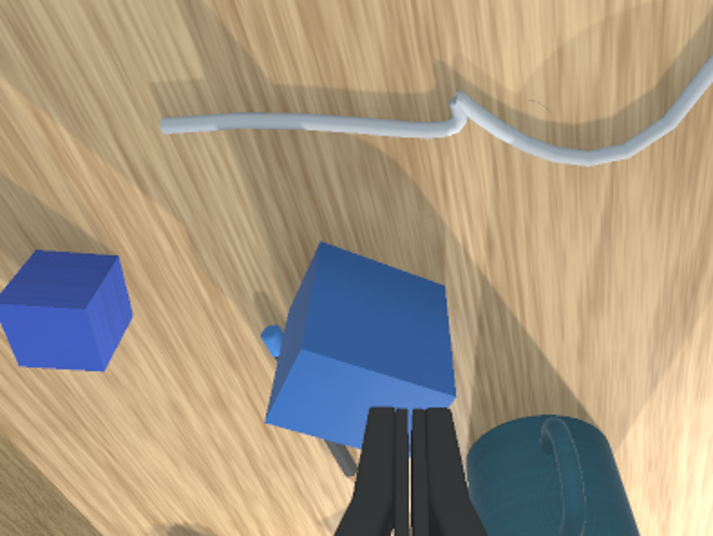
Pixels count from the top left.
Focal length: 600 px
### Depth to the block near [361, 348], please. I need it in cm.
22.7

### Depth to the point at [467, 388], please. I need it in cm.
32.3

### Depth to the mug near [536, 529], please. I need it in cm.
28.4

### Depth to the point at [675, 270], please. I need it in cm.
26.8

